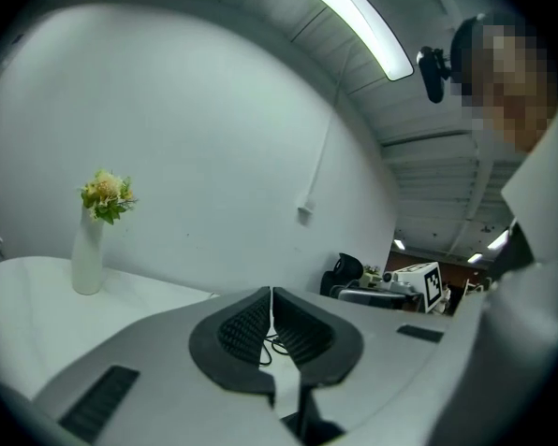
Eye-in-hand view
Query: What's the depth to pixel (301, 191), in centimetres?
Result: About 78.6 centimetres
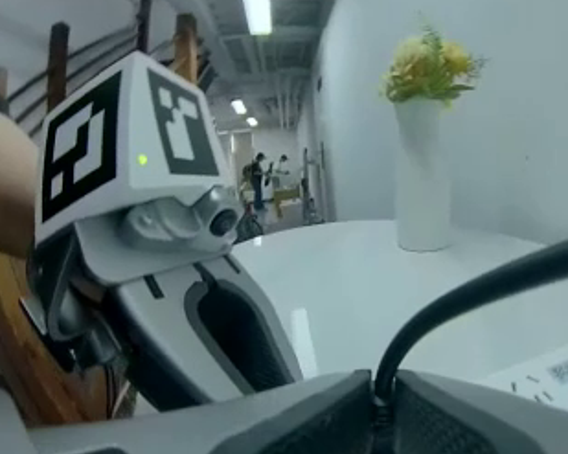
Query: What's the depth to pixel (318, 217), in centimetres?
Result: About 390.0 centimetres
